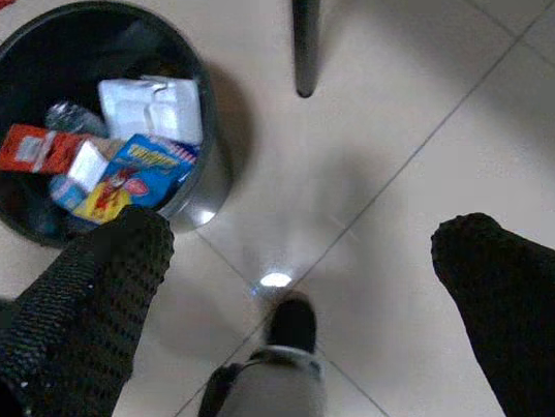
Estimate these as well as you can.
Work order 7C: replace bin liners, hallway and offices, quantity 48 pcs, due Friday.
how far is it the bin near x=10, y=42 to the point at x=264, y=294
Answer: 44 cm
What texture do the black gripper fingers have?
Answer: Bumpy
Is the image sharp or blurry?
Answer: Somewhat blurry
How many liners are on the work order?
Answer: 48 pcs
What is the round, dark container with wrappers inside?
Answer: It is a trash bin.
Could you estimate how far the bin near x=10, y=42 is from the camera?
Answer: 42 cm
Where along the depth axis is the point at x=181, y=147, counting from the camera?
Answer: 50 cm
